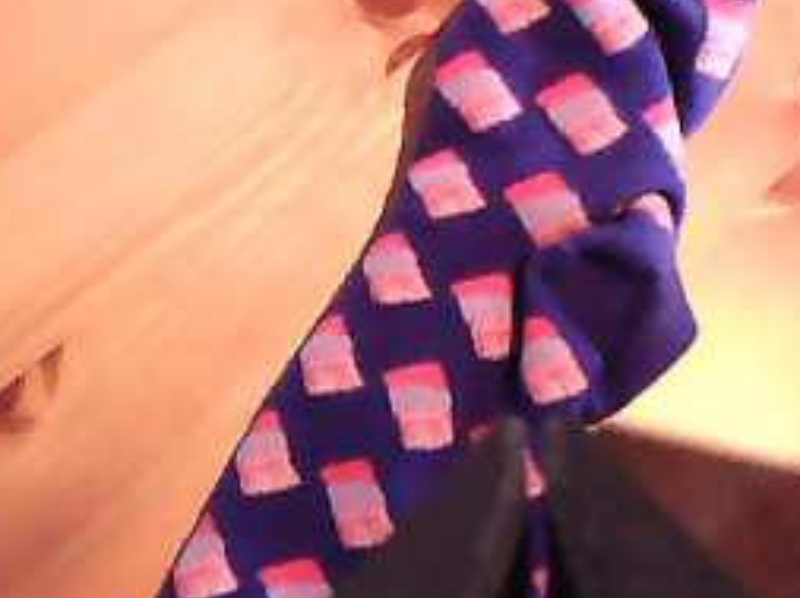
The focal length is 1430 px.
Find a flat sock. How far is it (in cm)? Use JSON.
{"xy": [510, 232], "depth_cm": 35.8}
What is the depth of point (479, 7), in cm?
37.5
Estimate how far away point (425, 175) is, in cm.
36.6
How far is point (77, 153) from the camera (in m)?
0.378
